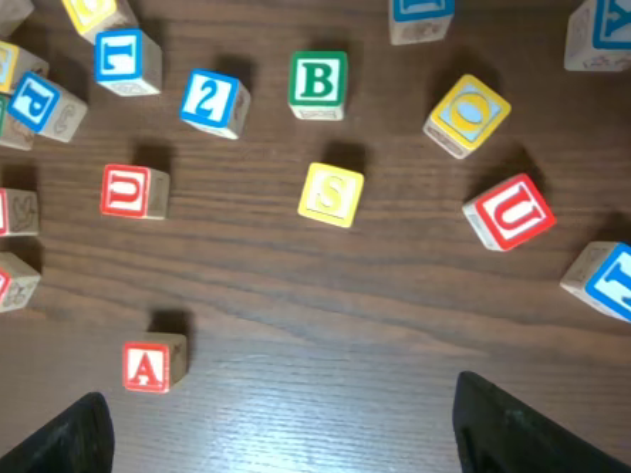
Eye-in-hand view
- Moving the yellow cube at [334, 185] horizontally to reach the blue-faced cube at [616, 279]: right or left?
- Right.
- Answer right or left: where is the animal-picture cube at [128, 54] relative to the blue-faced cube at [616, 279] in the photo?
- Left.
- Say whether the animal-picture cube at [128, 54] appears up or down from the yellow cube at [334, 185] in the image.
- Up.
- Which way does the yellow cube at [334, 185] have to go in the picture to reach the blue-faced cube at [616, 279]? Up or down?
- Down.
